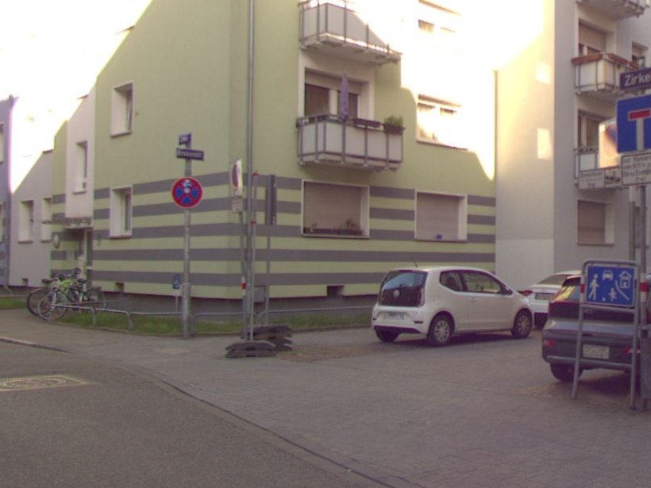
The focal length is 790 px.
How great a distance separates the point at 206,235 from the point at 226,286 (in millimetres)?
1433

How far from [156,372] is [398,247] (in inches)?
430

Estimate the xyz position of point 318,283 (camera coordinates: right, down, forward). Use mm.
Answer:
(-96, 957, 20038)

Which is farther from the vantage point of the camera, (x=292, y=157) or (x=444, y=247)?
(x=444, y=247)

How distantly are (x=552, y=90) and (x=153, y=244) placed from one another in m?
11.8

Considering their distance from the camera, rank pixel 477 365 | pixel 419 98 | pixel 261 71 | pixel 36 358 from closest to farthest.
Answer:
pixel 477 365 → pixel 36 358 → pixel 261 71 → pixel 419 98

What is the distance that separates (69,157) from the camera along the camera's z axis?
1010 inches

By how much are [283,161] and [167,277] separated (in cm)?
407

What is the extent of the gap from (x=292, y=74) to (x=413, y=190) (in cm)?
474

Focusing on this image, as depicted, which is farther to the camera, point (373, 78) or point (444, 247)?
point (444, 247)

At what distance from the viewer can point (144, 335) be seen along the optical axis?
16839 mm

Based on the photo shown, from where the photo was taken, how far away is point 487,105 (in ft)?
79.0

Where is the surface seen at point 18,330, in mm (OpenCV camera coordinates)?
(-6754, 1889, 19573)

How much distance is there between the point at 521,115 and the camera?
77.1 ft

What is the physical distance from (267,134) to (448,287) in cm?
662

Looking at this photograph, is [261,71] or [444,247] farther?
[444,247]

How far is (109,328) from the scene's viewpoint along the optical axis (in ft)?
60.2

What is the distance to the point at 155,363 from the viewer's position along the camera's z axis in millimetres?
12923

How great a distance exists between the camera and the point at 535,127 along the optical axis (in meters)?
23.0

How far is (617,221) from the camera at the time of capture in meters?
24.7

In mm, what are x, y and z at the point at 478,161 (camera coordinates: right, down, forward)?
(4678, -2454, 23829)

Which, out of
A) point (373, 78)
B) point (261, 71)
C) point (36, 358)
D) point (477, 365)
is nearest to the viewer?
point (477, 365)

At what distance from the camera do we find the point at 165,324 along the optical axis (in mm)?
18448
